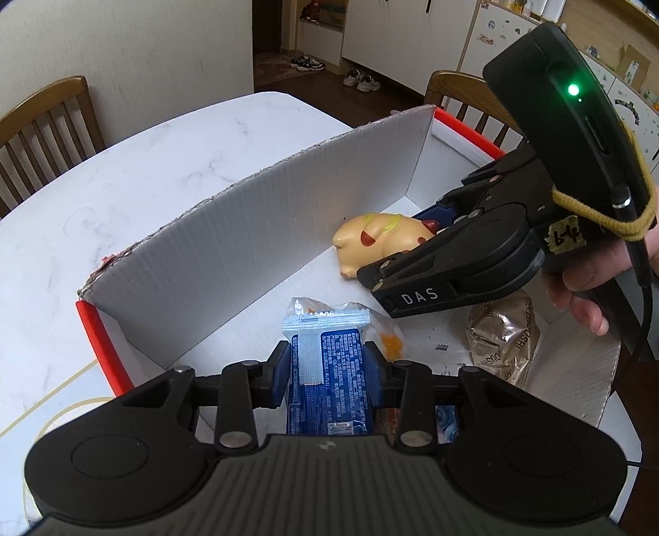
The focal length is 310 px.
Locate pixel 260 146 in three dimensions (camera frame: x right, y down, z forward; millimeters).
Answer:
(-78, -150, 334)

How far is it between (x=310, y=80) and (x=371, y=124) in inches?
92.99

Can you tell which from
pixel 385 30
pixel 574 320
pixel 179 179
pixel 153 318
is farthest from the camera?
pixel 385 30

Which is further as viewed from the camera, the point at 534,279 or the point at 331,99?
the point at 331,99

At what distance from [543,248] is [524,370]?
0.132 m

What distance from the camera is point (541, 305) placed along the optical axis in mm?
234

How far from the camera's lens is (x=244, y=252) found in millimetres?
179

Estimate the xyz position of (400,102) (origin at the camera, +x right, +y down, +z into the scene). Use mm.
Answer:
(536, -1242, 1935)

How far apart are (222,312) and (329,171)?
0.117 metres

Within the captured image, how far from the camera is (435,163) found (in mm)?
249

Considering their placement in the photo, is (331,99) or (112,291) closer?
(112,291)

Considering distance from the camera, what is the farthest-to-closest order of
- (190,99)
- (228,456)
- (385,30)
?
(385,30)
(190,99)
(228,456)

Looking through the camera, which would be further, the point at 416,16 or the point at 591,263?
the point at 416,16

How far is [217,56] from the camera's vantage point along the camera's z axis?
82.6 cm

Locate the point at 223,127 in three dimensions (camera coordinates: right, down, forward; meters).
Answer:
(-0.133, -0.192, 0.353)

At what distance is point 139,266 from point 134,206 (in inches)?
7.80

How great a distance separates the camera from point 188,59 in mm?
766

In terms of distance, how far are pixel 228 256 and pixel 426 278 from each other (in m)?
0.109

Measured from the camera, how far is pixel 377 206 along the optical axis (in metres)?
0.272

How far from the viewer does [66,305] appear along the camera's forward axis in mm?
205

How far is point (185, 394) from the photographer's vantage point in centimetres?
7.8

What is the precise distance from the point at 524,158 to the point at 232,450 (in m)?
0.180

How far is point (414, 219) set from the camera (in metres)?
0.208
